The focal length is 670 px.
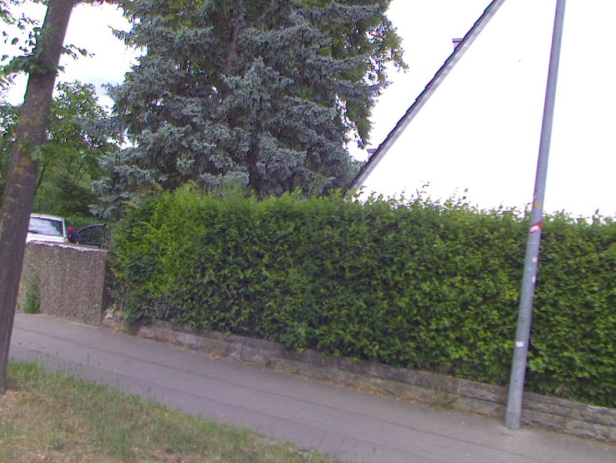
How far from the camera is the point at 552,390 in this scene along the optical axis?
6681 mm

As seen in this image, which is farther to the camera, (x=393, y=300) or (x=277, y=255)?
(x=277, y=255)

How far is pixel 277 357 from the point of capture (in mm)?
8330

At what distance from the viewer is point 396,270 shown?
24.9 feet

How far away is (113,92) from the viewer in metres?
18.3

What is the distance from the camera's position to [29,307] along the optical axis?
418 inches

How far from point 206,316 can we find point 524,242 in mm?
4143

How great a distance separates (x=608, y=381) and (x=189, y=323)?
523 centimetres

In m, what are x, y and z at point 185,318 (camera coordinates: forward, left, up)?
(9.16, 1.68, -1.15)

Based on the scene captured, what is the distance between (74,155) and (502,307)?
21803 millimetres

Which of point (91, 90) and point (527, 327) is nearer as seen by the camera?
point (527, 327)

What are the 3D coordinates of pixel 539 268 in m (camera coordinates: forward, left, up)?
(6.81, -2.32, -0.36)

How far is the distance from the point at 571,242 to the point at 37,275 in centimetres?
800

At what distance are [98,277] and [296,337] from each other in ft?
11.6

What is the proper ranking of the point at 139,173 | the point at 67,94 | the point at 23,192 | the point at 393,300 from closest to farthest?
the point at 23,192
the point at 393,300
the point at 139,173
the point at 67,94

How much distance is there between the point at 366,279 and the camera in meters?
7.76

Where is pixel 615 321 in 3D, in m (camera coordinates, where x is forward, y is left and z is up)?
(6.40, -2.92, -0.82)

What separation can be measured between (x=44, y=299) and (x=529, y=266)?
749 cm

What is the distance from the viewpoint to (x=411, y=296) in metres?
7.43

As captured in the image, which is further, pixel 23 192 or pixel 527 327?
pixel 527 327

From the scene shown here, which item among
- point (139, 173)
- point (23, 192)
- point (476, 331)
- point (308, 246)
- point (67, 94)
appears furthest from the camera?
point (67, 94)

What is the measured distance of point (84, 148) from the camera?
26.3m

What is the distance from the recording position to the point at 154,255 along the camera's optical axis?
9567 millimetres
